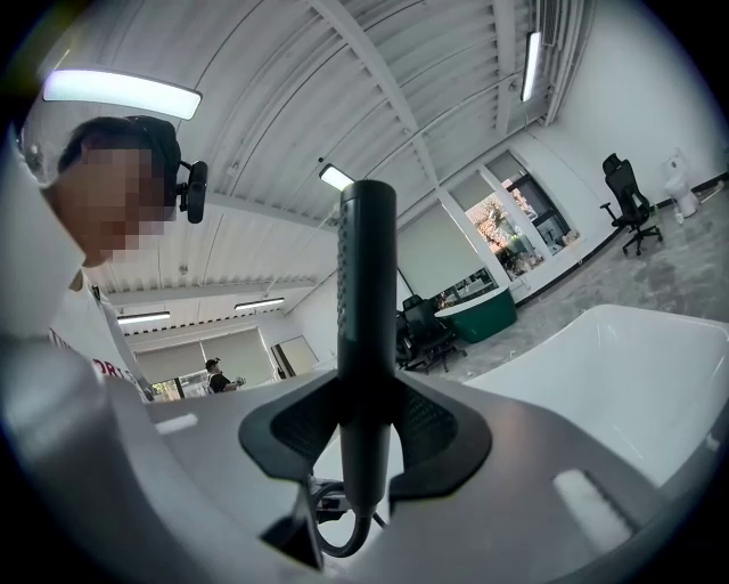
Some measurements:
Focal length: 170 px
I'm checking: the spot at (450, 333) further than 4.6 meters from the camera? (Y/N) N
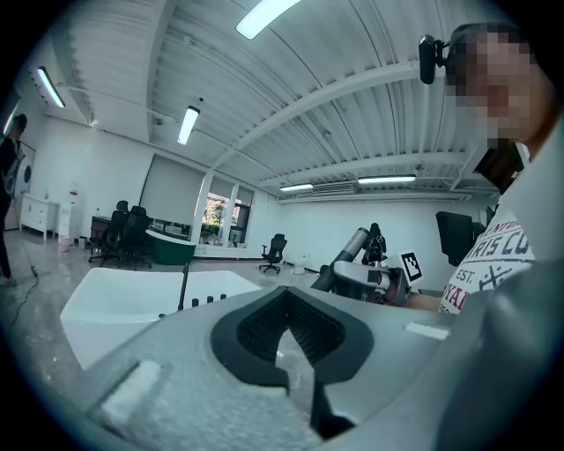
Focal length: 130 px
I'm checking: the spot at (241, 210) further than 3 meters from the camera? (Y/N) Y
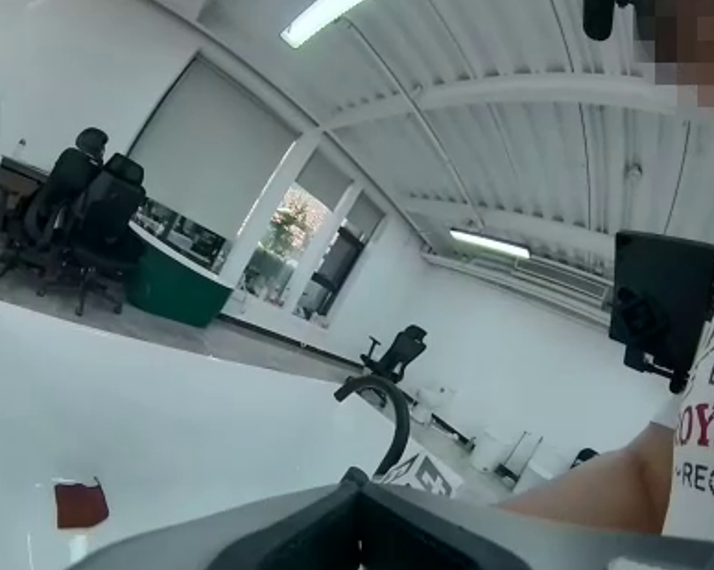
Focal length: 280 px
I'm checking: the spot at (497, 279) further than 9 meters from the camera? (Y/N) N
